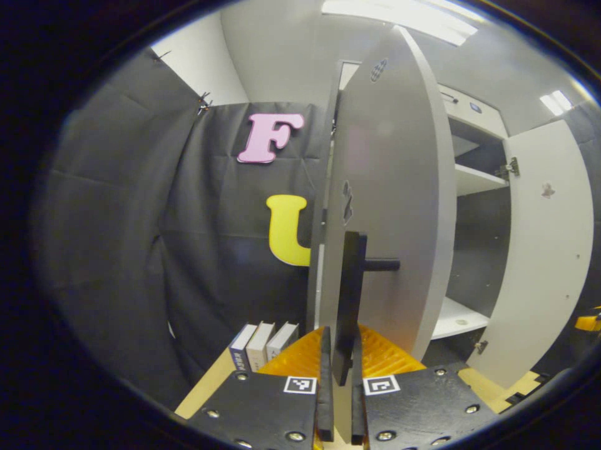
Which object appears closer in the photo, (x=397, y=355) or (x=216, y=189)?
(x=397, y=355)

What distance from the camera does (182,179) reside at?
0.730 meters

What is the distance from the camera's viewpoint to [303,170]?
2.430 feet

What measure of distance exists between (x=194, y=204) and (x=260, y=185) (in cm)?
28.5

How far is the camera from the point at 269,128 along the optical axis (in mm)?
750

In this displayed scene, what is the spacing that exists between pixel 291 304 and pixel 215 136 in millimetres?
848

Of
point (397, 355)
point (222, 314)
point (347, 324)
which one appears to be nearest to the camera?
point (397, 355)

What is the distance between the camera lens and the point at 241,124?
0.756 meters

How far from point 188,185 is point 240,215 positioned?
28.8 centimetres

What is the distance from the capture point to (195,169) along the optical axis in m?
0.735

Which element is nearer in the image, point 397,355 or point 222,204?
point 397,355

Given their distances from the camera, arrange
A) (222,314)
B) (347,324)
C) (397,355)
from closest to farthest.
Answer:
1. (397,355)
2. (347,324)
3. (222,314)

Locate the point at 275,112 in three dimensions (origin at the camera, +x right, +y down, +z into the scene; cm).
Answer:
(-13.6, -56.6, 75.9)

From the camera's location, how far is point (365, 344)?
0.090m

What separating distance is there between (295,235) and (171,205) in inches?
21.79

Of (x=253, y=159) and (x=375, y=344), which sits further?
(x=253, y=159)

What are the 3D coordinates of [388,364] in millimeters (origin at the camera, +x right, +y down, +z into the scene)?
(38, 78, 68)

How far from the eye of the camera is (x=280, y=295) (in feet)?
2.284

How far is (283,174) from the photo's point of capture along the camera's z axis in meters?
0.740

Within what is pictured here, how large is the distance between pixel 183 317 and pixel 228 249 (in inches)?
17.05

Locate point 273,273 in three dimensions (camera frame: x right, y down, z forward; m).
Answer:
(-0.101, 0.198, 0.705)

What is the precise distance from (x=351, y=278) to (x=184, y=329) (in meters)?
0.938

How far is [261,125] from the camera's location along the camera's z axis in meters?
0.750
